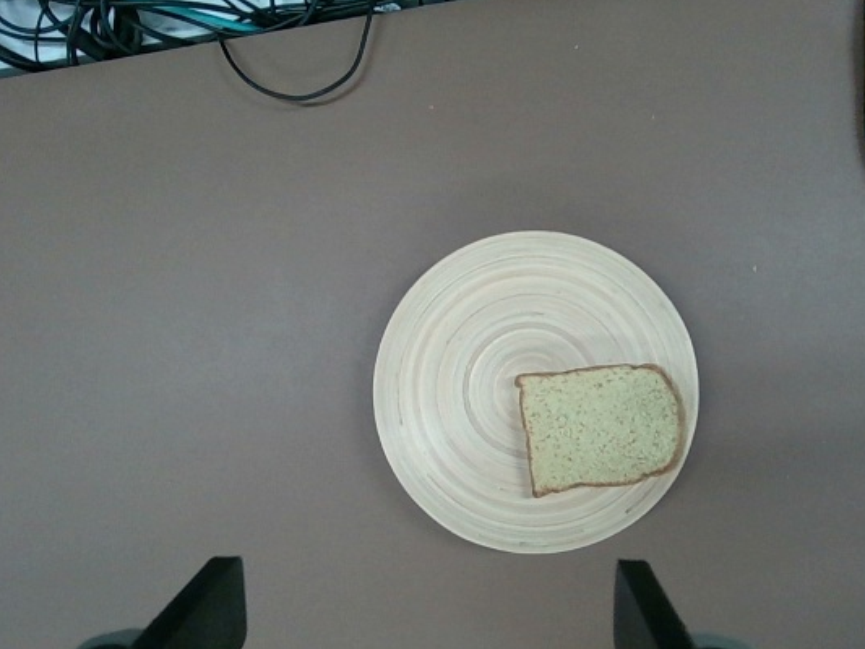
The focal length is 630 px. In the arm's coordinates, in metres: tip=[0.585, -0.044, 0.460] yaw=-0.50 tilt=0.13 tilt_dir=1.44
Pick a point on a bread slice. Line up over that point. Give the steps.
Bread slice: pixel (602, 425)
Where the gripper would land: (483, 439)
Offset right in the image ≈ 0.111 m
Offset up in the image ≈ 0.013 m
Image right, in the arm's axes = (cos(yaw), sin(yaw)) = (cos(-0.50), sin(-0.50)) = (0.878, -0.479)
Image up, in the arm's axes = (-sin(yaw), cos(yaw)) = (0.479, 0.878)
Move = offset right * image right + offset up * image up = 0.111 * (0.878, -0.479) + 0.013 * (0.479, 0.878) = (0.104, -0.042) m
Target = tip + move = (0.585, -0.044) + (0.104, -0.042) = (0.689, -0.086) m
Length of the move = sqrt(0.104^2 + (-0.042)^2) = 0.112 m
Lined up before moving (within 0.02 m)? 0.112 >= 0.02, so no
